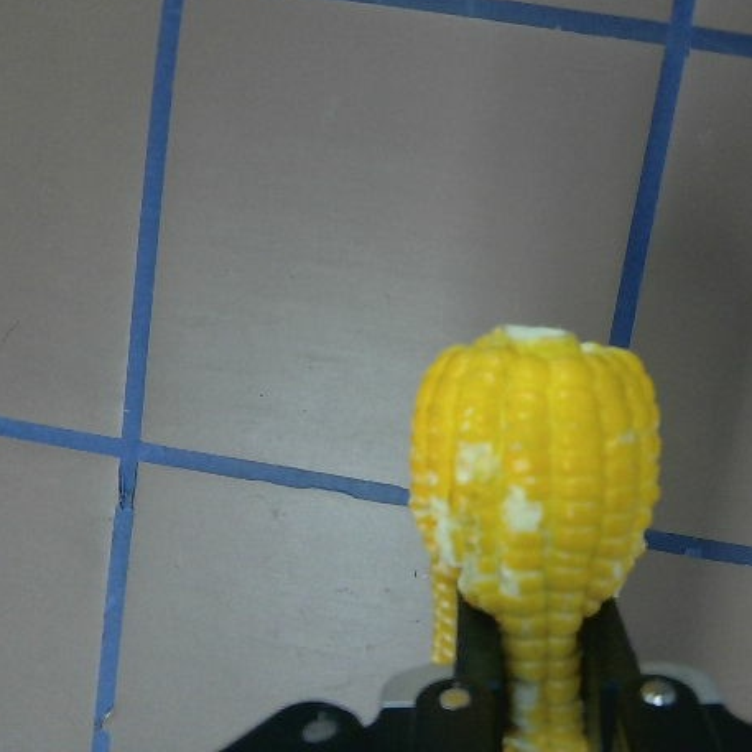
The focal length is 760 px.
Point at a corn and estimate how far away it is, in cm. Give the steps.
Location: (537, 422)
Edges: (424, 536), (643, 542)
Size in the image = √((643 - 424)² + (542 - 536)²) = 219 px
True size ≈ 4.2 cm
Distance from the camera = focal length × true size / size in the image = 760 × 4.2 / 219 = 14.6 cm
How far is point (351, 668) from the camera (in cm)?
39.8
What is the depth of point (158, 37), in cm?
36.5
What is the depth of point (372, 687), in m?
0.40
